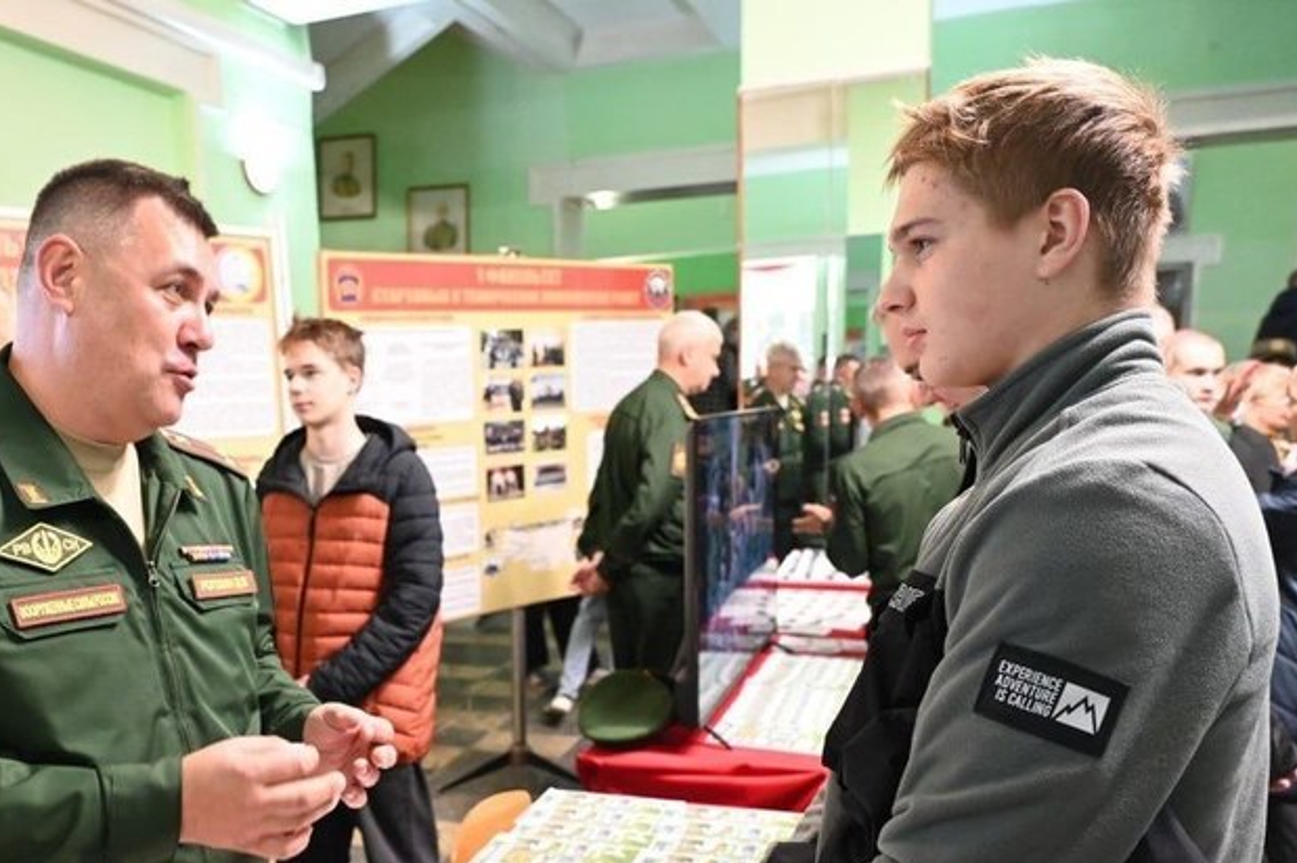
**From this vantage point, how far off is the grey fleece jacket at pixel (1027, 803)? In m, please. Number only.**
1.017

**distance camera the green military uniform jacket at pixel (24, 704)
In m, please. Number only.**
1.351

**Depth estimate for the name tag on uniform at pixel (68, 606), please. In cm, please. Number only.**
138.3

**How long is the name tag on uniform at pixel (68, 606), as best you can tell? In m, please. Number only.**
0.119

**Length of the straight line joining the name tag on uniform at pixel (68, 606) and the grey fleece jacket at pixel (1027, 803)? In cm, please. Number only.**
92.1

